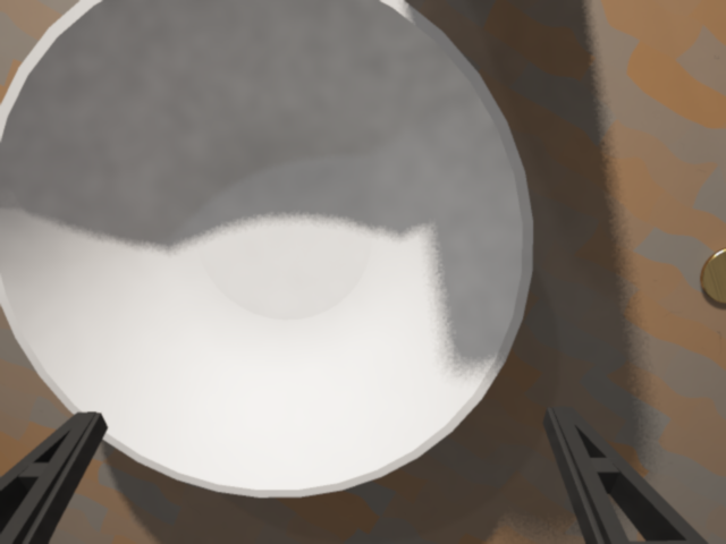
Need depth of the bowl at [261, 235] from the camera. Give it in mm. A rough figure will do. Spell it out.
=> One hundred ninety-one millimetres.
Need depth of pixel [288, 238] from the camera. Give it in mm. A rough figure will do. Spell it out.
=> One hundred ninety-one millimetres.
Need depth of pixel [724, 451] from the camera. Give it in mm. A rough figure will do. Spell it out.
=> Two hundred five millimetres.
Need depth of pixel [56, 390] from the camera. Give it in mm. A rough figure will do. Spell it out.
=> One hundred sixty-five millimetres.
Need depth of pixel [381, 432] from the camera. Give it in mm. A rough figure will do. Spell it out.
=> One hundred seventy-three millimetres.
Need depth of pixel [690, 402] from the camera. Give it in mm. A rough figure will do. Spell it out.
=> Two hundred one millimetres.
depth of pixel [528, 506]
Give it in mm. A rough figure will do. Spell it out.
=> Two hundred eighteen millimetres.
